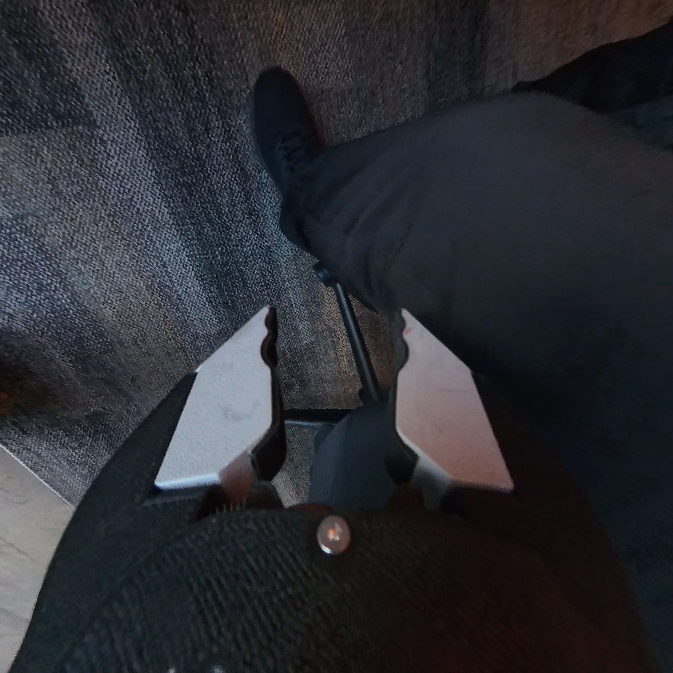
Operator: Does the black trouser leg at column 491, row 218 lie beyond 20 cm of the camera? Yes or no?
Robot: No
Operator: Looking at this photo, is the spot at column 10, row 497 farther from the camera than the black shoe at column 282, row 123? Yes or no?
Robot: Yes
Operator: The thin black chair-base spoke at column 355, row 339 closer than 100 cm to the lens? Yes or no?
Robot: Yes
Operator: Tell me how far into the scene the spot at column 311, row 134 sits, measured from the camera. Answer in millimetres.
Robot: 524 mm
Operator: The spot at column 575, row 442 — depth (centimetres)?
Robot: 8.6 cm
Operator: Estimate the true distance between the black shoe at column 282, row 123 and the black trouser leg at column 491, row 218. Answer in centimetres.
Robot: 54.6 cm
